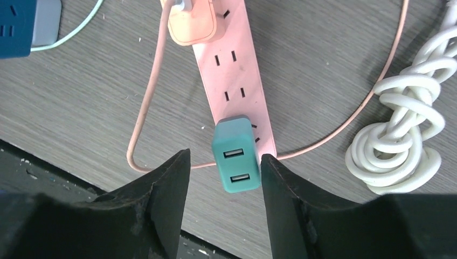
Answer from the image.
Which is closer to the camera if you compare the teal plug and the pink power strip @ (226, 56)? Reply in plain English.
Checking the teal plug against the pink power strip @ (226, 56), the one with less depth is the teal plug.

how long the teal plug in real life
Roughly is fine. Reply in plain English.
Measured along its longest side, the teal plug is about 53 millimeters.

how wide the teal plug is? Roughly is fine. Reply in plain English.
The width across the teal plug works out to 27 millimeters.

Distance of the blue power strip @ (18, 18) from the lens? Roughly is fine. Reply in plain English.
Seen from the camera, the blue power strip @ (18, 18) lies at a depth of 164 millimeters.

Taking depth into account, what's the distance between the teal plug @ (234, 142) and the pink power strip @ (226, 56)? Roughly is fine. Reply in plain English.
distance from the teal plug @ (234, 142) to the pink power strip @ (226, 56) is roughly 67 millimeters

